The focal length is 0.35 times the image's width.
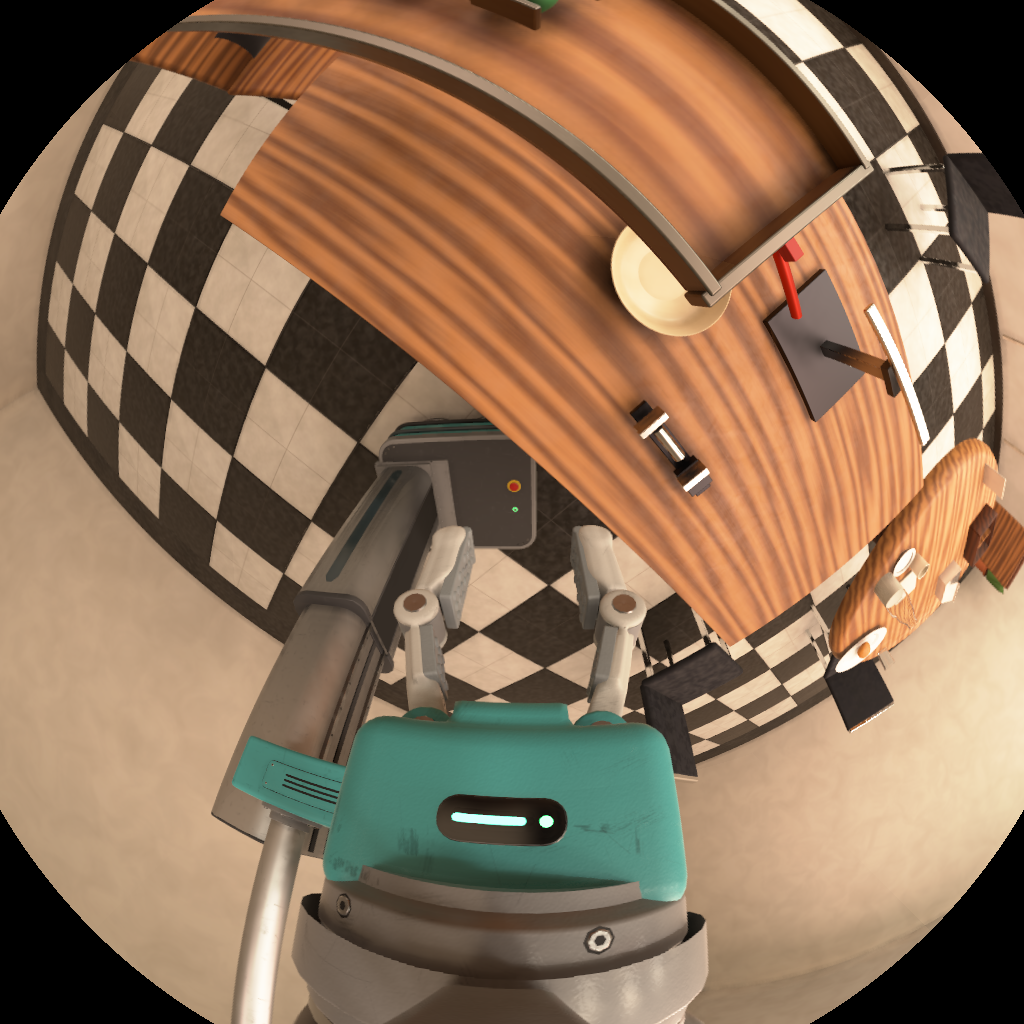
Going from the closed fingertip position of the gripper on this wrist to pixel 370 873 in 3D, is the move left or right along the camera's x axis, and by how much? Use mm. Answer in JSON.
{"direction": "left", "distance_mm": 23}

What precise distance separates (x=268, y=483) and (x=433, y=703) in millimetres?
2015

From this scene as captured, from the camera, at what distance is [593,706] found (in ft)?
0.231

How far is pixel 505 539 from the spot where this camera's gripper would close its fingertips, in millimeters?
1276

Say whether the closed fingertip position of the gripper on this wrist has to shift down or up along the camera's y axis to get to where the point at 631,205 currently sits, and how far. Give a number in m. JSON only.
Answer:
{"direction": "up", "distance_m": 0.178}

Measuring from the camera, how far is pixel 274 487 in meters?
1.620

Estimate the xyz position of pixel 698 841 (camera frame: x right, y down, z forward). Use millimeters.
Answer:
(2697, 4764, 3066)

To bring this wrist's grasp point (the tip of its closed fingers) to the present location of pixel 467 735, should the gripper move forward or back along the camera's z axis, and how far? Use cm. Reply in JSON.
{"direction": "back", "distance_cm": 6.8}

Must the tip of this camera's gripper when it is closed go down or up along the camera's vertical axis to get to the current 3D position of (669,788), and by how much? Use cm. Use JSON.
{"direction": "down", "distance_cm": 2.7}

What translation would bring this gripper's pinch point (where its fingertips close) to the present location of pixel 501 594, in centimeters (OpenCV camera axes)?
(-6.1, 44.0, 182.0)

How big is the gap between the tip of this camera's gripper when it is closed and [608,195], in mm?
201

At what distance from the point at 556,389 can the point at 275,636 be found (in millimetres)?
3107

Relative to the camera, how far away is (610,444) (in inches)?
23.49

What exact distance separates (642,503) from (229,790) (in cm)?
92.3

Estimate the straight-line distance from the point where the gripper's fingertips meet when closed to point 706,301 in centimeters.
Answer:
17.7

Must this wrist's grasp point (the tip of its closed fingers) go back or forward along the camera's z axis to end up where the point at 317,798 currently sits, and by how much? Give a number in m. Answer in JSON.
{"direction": "forward", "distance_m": 0.171}

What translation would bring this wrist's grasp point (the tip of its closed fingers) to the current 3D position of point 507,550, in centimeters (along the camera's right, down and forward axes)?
(-2.6, 17.4, 164.3)

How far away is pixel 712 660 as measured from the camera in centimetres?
149.1

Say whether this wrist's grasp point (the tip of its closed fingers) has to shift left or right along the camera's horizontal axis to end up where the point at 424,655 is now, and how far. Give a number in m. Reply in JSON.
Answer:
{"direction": "left", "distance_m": 0.024}

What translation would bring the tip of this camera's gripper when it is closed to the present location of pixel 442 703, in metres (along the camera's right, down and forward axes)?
(-0.019, 0.028, -0.046)
